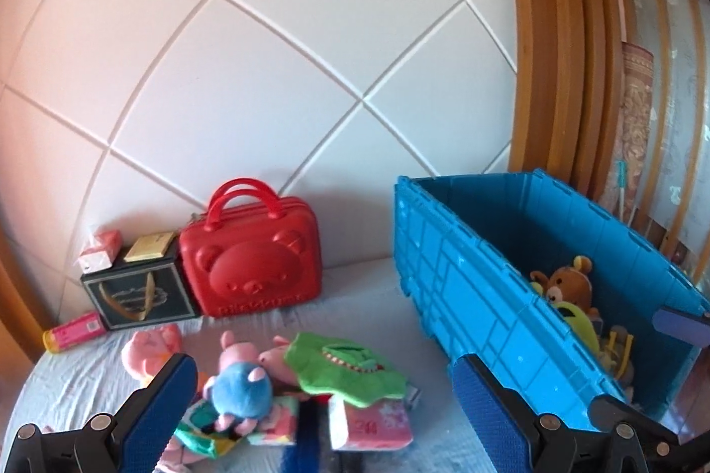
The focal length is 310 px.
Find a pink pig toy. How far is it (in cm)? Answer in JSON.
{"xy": [237, 349], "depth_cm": 51.6}
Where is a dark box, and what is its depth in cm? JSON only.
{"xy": [141, 297], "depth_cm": 64.5}
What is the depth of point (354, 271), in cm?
84.3
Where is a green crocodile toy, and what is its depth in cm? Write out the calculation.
Position in the image: (345, 369)
Edge pixels: (283, 354), (407, 389)
Size in pixels = √((407 − 283)² + (389 − 354)²) = 129 px
Actual size ≈ 21.0 cm
Depth = focal length × actual size ÷ size in pixels = 310 × 21.0 ÷ 129 = 50.5 cm
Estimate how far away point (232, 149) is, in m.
0.64
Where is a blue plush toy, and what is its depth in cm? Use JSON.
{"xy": [239, 387], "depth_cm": 40.8}
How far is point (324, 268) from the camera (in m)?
0.87
